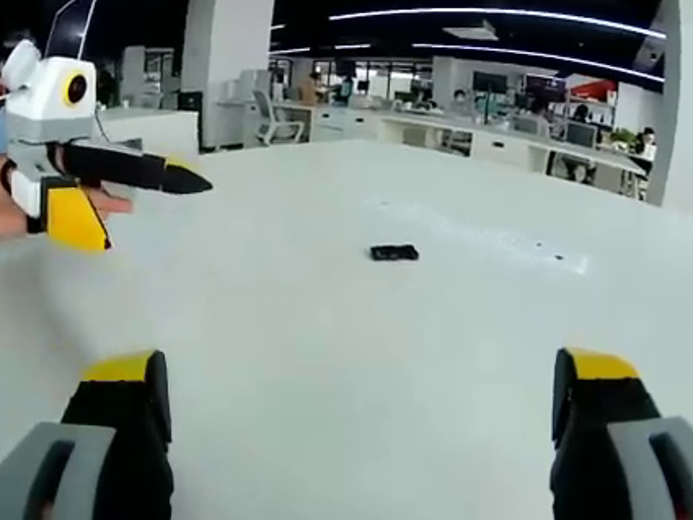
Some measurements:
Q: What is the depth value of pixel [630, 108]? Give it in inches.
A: 144.3 in
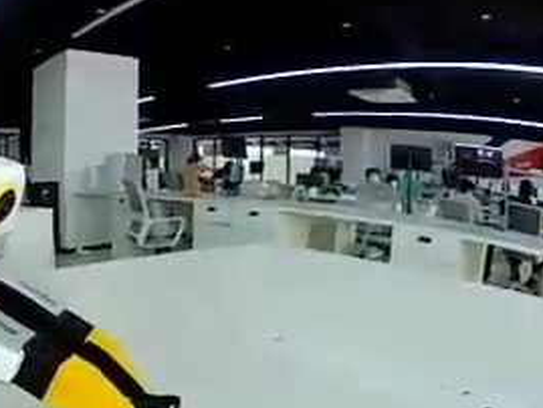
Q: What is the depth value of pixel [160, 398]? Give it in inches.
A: 8.5 in
